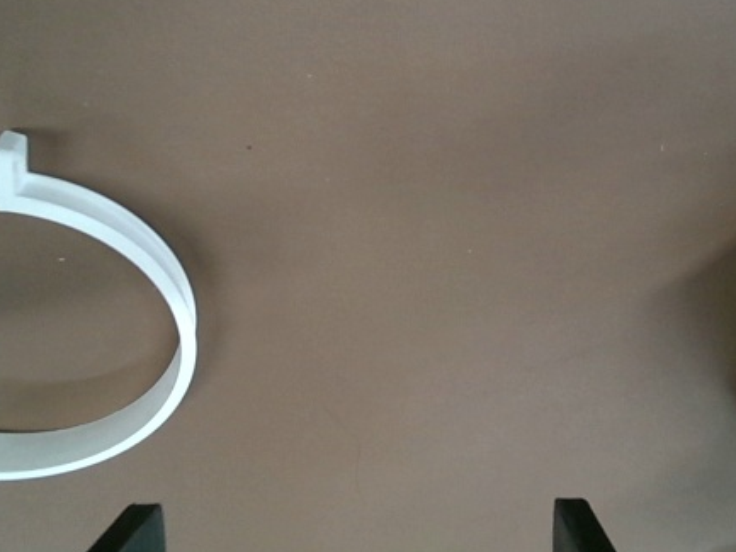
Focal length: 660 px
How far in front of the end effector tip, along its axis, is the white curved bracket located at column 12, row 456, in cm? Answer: Around 16.0 cm.
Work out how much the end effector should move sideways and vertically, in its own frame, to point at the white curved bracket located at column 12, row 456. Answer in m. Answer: Left 0.187 m and down 0.047 m.
